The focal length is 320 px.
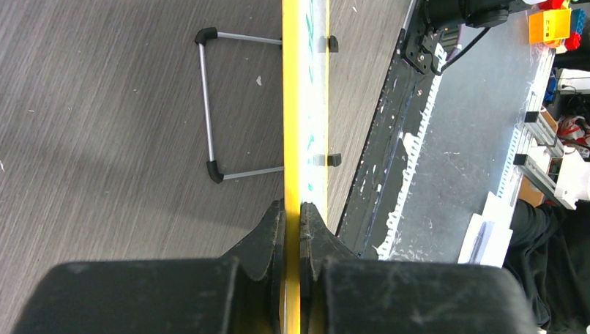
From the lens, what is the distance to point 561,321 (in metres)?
0.947

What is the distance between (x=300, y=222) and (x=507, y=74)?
801 millimetres

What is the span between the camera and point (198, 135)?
32.8 cm

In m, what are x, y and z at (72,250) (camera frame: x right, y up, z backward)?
(-0.195, -0.073, -0.274)

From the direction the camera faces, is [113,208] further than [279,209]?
Yes

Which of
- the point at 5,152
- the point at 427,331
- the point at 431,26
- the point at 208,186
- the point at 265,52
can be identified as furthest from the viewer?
the point at 431,26

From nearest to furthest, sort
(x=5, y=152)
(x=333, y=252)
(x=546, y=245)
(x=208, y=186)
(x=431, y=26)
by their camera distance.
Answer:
(x=333, y=252)
(x=5, y=152)
(x=208, y=186)
(x=431, y=26)
(x=546, y=245)

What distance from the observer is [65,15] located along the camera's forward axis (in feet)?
0.841

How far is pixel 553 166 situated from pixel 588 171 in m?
0.083

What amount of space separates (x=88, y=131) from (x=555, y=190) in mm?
1130

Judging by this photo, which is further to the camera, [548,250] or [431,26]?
[548,250]

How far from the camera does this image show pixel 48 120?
25.7 centimetres

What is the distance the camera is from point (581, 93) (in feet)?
9.895

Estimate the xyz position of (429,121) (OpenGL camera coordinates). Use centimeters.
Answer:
(23.7, 7.9, -55.5)

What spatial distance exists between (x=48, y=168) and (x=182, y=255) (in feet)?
0.474

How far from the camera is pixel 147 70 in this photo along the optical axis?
11.61 inches

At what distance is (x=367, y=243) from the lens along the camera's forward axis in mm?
494

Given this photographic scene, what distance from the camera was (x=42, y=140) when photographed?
25.6cm

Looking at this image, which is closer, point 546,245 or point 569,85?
point 546,245

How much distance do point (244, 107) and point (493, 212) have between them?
661mm

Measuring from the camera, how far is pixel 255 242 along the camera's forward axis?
3.66 inches

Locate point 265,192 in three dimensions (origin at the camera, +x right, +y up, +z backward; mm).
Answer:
(-35, -30, -380)

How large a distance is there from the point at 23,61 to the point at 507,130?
0.866 meters
